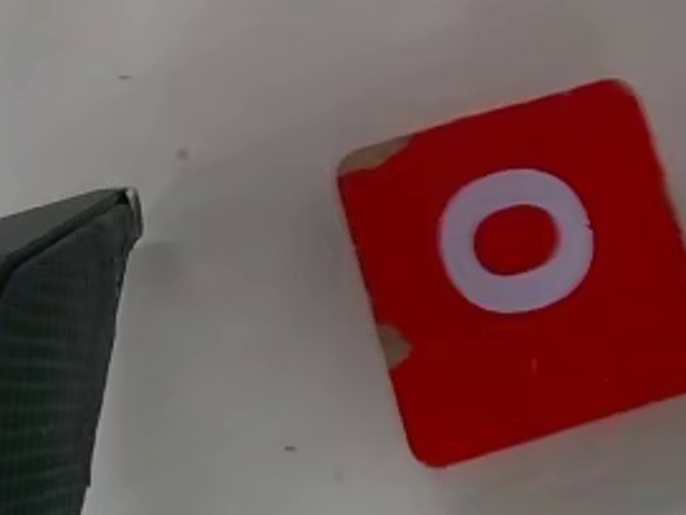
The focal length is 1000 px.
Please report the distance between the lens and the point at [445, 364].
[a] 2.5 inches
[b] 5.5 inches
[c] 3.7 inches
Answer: c
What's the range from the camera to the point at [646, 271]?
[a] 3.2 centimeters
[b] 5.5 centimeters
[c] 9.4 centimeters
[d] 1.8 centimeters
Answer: c
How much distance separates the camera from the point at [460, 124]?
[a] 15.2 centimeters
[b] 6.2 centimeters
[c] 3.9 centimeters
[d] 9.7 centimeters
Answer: d
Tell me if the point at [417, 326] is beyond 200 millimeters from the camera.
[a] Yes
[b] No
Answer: b
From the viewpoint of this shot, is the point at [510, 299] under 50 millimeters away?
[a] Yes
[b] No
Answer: b
